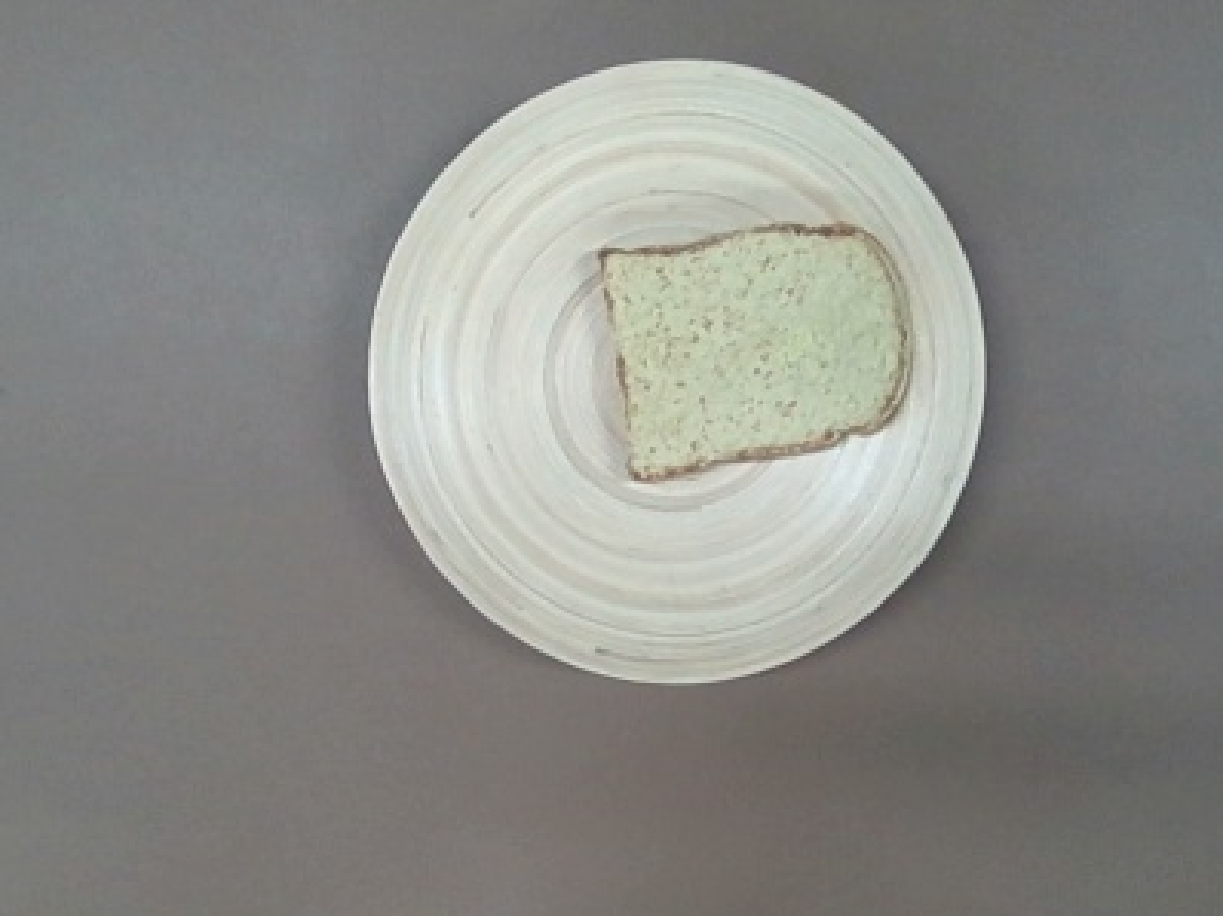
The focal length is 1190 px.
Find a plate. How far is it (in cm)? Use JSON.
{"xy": [712, 577], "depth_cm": 62.5}
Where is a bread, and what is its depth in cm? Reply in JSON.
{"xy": [758, 341], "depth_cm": 58.9}
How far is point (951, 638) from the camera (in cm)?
64.2
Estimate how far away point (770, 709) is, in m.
0.66
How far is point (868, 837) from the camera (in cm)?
66.0
